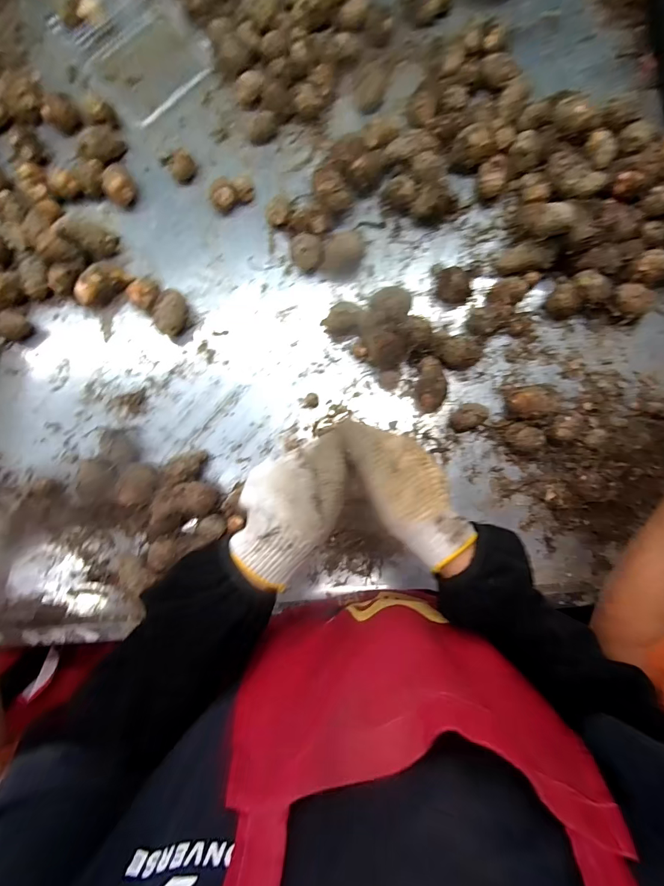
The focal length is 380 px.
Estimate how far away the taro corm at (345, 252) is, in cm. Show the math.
Edge pixels: (342, 231), (342, 278)
Real size ≈ 6.8 cm
Size in the image = 278 - 231 = 47 px
Depth = focal length * real size / size in the image = 380 * 6.8 / 47 = 55.0 cm
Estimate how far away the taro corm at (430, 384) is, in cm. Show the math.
Edge pixels: (433, 357), (424, 413)
Real size ≈ 7.7 cm
Size in the image = sqrt((433 - 424)^2 + (413 - 357)^2) = 57 px
Depth = focal length * real size / size in the image = 380 * 7.7 / 57 = 51.3 cm
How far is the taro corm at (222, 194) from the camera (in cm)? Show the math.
Edge pixels: (223, 178), (224, 215)
Real size ≈ 5.5 cm
Size in the image = sqrt((224 - 223)^2 + (215 - 178)^2) = 37 px
Depth = focal length * real size / size in the image = 380 * 5.5 / 37 = 56.5 cm
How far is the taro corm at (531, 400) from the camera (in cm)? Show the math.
Edge pixels: (504, 403), (559, 403)
Real size ≈ 7.4 cm
Size in the image = 559 - 504 = 55 px
Depth = focal length * real size / size in the image = 380 * 7.4 / 55 = 51.1 cm
